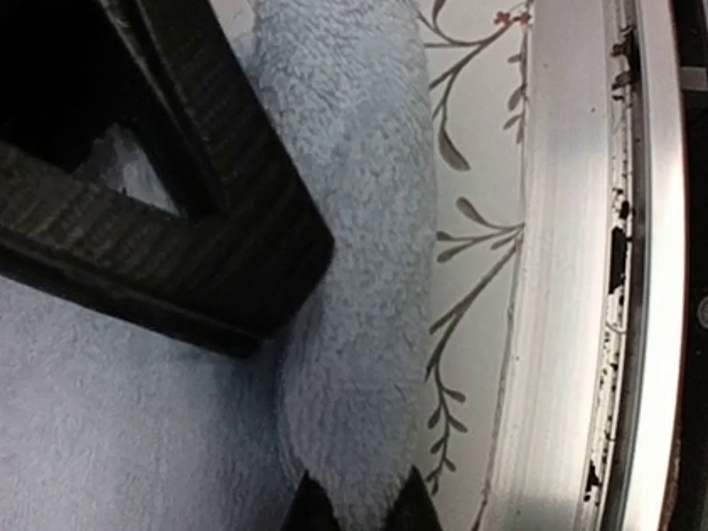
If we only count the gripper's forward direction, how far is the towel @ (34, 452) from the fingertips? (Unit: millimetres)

17

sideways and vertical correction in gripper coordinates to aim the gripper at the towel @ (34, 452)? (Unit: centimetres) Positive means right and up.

-8.2, -2.1

